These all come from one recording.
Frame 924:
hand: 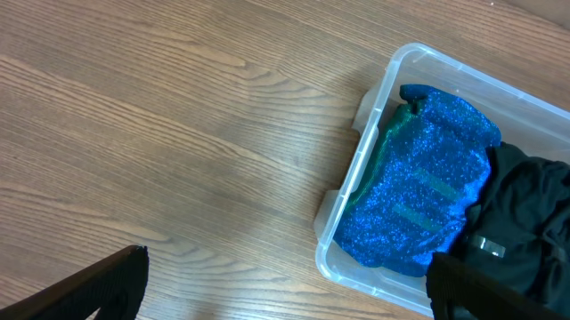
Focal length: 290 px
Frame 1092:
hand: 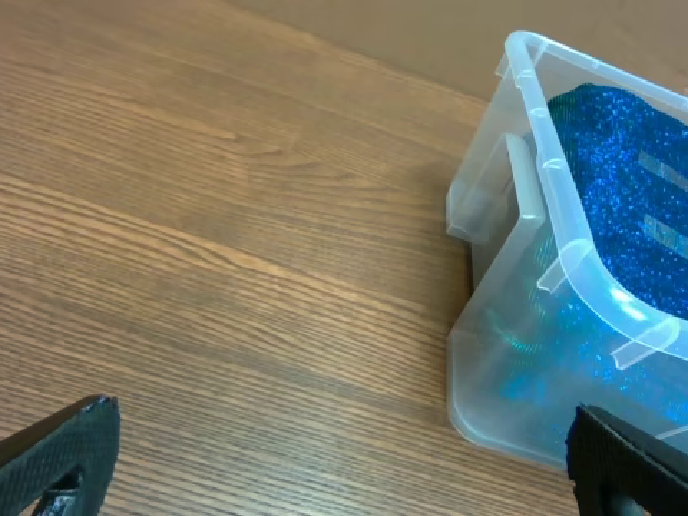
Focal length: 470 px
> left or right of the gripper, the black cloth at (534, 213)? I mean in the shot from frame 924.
right
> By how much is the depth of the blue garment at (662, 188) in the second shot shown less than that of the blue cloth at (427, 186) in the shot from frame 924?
7.3 centimeters
